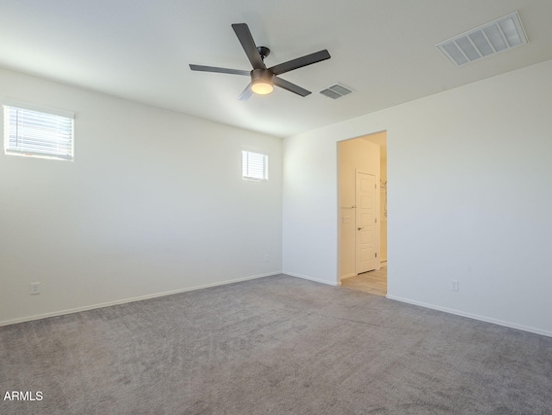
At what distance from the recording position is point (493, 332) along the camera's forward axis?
115 inches

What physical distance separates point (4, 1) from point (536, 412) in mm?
4836

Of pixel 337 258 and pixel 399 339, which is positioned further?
pixel 337 258

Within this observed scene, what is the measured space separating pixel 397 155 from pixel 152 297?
13.9 ft

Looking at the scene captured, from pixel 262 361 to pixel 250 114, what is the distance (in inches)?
140

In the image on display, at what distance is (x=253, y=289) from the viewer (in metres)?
4.72

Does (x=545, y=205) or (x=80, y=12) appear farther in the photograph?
(x=545, y=205)

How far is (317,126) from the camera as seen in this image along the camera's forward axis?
203 inches

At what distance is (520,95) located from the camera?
3.03 meters

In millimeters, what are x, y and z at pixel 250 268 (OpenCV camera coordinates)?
(-486, 1190, 5438)

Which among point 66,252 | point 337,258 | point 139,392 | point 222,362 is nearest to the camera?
point 139,392

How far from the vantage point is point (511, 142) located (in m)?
3.08

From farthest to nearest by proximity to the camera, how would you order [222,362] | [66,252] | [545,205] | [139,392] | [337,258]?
[337,258], [66,252], [545,205], [222,362], [139,392]

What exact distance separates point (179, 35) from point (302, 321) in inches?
128

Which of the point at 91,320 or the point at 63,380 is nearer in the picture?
the point at 63,380

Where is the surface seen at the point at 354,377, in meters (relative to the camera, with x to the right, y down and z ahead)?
(0.61, 1.32, 2.14)

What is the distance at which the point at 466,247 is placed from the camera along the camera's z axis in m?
3.40

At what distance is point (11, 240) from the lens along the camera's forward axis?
3281mm

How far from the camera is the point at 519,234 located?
119 inches

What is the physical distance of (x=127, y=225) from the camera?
160 inches

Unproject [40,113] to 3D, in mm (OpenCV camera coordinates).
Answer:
(-2872, -1150, 3472)

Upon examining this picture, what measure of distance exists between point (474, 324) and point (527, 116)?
2.40 meters

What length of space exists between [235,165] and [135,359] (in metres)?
3.54
